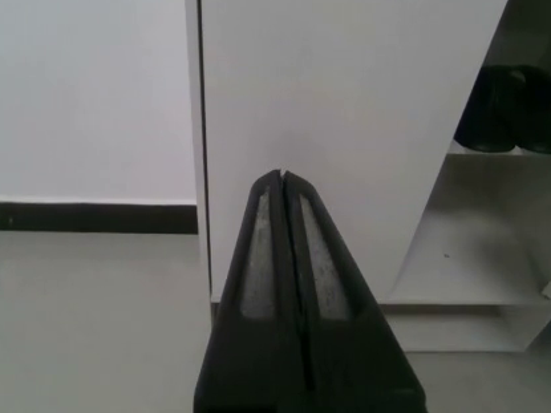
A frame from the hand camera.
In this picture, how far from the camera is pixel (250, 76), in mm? 375 millimeters
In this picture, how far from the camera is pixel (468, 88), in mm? 408 millimeters
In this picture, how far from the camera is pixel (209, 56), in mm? 359 millimeters
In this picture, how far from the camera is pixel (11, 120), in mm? 696 millimeters
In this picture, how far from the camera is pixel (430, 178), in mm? 479 millimeters
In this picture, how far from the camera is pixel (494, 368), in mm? 730 millimeters
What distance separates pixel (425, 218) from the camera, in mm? 754 millimeters
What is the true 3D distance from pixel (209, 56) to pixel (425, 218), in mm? 519 millimeters
